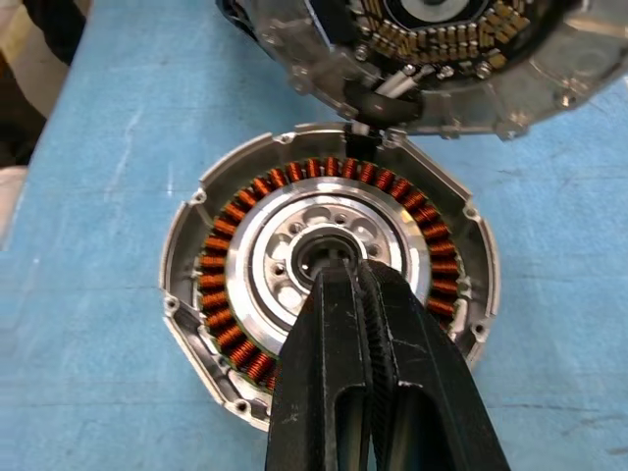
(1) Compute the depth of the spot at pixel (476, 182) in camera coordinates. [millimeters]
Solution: About 151 mm from the camera.
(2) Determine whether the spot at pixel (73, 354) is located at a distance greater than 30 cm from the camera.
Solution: no
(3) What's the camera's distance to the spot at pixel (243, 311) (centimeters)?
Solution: It's 10.9 cm away.
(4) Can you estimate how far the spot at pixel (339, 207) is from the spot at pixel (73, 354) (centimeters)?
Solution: I'd say 10.6 cm.
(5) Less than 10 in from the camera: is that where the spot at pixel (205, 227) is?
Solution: yes
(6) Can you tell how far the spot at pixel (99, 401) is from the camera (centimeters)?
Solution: That's 12.8 cm.
